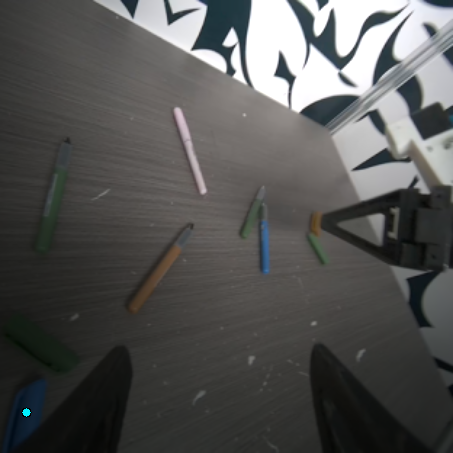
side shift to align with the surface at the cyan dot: left 0.124 m
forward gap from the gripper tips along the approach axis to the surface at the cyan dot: 0.032 m
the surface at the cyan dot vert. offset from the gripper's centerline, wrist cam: down 0.095 m
